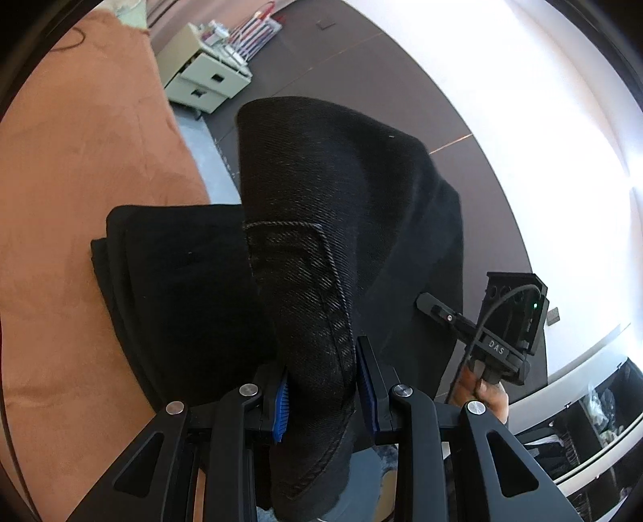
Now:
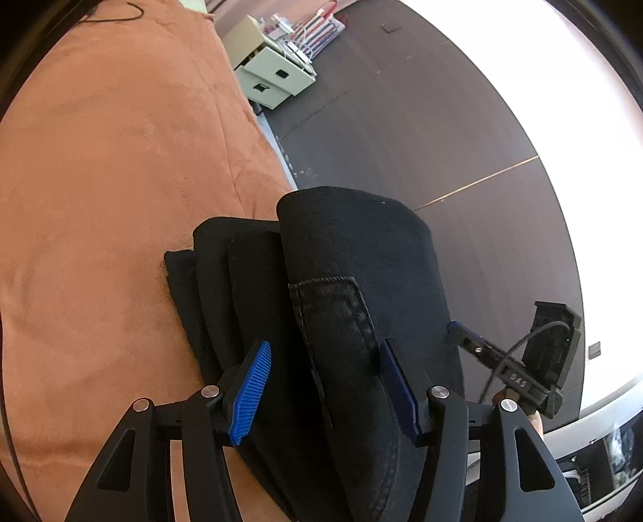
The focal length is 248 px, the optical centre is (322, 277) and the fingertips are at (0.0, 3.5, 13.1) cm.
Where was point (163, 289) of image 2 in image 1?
[90, 271]
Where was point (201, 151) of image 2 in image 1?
[121, 160]
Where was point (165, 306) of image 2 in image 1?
[91, 285]
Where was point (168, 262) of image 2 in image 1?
[93, 249]
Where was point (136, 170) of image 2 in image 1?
[66, 185]
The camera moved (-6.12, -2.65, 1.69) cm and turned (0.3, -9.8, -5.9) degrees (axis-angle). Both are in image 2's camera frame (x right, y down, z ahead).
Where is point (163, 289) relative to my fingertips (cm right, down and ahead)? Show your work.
Same point in image 1: (90, 271)
Lens distortion: too large to triangulate
Depth by eye ≈ 17.0 cm
Right of the camera ≈ -12.8 cm
Down from the camera ≈ 1.0 cm
Offset = (right, down, depth) - fingertips = (-12.8, 1.0, 17.0) - (0.0, 3.5, 13.1) = (-12.8, -2.5, 3.9) cm
Would closing now pinch that exact spot? no
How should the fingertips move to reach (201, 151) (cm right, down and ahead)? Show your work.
Same point in image 1: (121, 160)
Lens distortion: too large to triangulate
Depth by eye ≈ 23.5 cm
Right of the camera ≈ -14.0 cm
Down from the camera ≈ -14.5 cm
Offset = (right, down, depth) - fingertips = (-14.0, -14.5, 23.5) - (0.0, 3.5, 13.1) = (-14.0, -18.0, 10.4) cm
Would closing now pinch that exact spot? no
